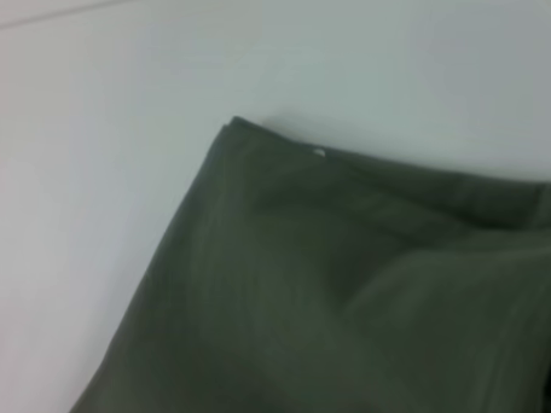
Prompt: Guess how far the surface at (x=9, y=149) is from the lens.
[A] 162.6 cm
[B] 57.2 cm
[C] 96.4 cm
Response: [B]

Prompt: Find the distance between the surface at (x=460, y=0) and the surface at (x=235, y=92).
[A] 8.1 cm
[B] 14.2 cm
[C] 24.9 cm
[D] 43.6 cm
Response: [B]

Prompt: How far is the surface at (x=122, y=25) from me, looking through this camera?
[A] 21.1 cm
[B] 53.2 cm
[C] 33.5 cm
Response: [B]

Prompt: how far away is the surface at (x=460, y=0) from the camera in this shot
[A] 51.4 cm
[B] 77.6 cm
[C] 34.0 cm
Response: [C]

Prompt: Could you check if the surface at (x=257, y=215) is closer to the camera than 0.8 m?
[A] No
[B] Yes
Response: [B]

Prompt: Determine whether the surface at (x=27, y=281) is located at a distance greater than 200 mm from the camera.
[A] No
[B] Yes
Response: [B]

